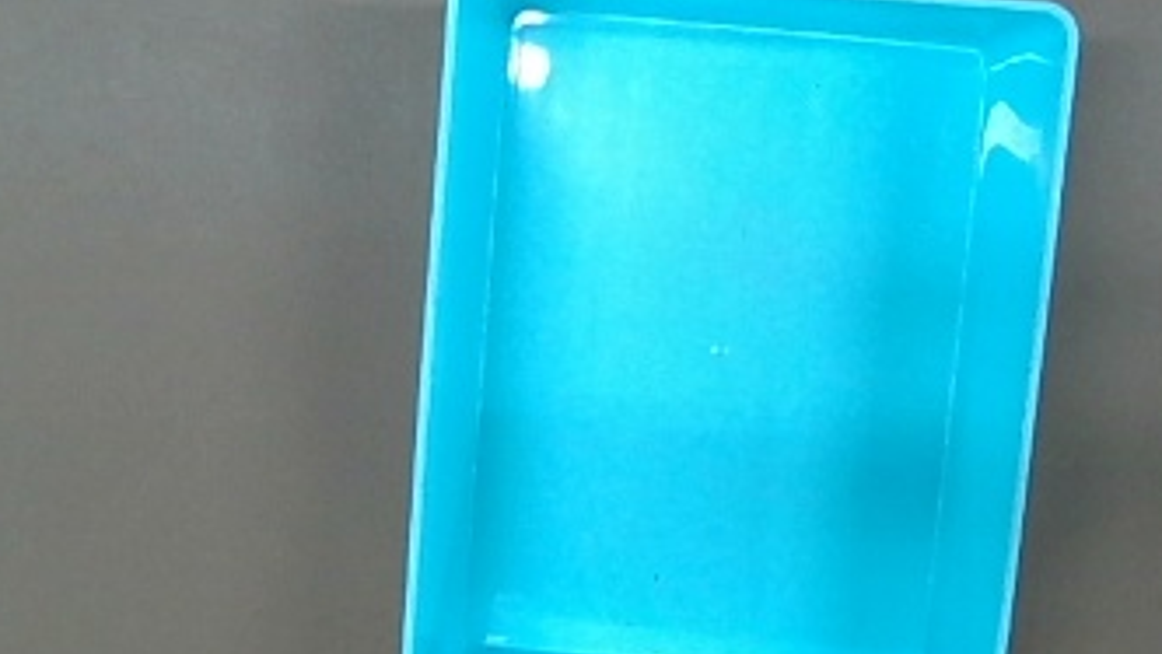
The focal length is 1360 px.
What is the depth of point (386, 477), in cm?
63.8
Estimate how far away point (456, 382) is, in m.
0.583
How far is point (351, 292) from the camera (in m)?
0.630
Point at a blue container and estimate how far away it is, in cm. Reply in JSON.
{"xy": [743, 239], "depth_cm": 62.7}
